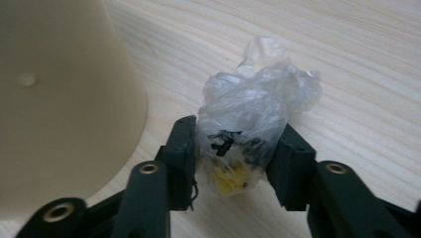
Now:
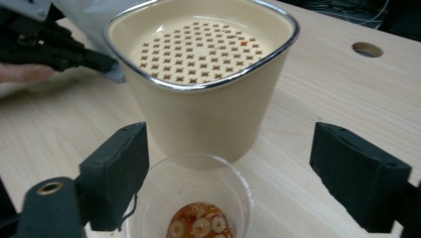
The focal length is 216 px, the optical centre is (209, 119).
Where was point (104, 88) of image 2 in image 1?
out of view
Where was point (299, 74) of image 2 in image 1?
[233, 10]
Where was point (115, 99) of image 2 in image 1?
out of view
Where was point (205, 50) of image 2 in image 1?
out of view
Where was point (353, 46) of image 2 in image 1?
out of view
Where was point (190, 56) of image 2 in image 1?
out of view
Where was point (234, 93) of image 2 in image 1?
out of view
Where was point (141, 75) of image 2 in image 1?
out of view
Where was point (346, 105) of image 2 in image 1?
[304, 59]
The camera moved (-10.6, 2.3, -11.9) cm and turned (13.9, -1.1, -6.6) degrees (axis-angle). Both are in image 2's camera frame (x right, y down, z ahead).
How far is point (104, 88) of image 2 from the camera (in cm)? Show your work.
Match in image 1: out of view, so can't triangulate
Depth by eye ≈ 32.9 cm
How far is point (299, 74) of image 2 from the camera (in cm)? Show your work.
Match in image 1: (233, 10)
Lens distortion: small
Without the rotation = (233, 10) rotated by (-13.9, 1.1, 6.6) degrees = (244, 73)
Disparity in x = 244 − 299 = -55 px
Pixels from centre = 244 − 209 = 35 px
Depth = (focal length × move right − pixels from centre × move ahead) / disparity = (216 × (-10.6) − 35 × (-11.9)) / (-55) = (-2289.6 − (-416.5)) / (-55) = -1873.1 / (-55) = 34.1 cm
